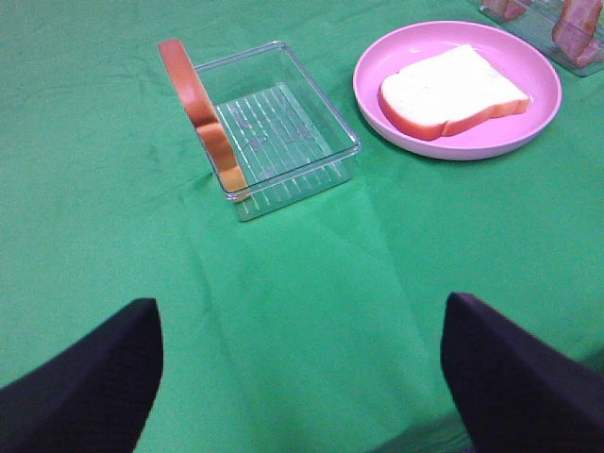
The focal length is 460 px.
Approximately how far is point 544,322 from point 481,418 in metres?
0.304

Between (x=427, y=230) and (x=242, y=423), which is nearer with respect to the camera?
(x=242, y=423)

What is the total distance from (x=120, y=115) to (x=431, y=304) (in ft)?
1.315

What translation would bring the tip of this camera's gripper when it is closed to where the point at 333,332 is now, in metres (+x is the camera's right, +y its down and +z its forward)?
(0.026, 0.068, 0.246)

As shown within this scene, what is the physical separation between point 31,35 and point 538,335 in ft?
2.361

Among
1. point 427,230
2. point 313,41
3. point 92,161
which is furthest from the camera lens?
point 313,41

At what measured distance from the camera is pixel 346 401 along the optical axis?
0.335 metres

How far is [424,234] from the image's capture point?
1.365 feet

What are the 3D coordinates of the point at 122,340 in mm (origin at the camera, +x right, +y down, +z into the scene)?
(-36, 27, 96)

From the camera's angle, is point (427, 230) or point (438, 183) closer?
point (427, 230)

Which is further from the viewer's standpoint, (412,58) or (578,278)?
(412,58)

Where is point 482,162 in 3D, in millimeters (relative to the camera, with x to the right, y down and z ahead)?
(180, -43, 462)

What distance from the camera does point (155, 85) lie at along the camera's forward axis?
573 millimetres

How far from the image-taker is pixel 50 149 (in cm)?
51.7

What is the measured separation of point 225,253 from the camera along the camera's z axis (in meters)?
0.418

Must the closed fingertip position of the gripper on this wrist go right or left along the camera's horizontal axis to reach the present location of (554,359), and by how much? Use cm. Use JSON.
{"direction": "right", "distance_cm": 4.6}

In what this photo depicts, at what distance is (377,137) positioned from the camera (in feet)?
1.619

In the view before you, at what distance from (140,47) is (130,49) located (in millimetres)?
12

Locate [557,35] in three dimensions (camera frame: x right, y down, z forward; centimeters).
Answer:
(29.2, -19.4, 53.5)

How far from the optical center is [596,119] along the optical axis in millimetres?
487

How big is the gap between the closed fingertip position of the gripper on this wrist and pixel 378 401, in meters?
0.245

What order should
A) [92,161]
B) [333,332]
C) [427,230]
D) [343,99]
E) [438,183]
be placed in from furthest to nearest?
[343,99] > [92,161] > [438,183] > [427,230] > [333,332]

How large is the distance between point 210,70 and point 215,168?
159 millimetres

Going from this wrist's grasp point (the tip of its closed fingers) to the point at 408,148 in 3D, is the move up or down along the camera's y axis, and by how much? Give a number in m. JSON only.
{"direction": "up", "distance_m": 0.089}

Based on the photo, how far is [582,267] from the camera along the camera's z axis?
1.272ft

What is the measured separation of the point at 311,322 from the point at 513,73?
0.366 m

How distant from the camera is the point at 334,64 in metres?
0.575
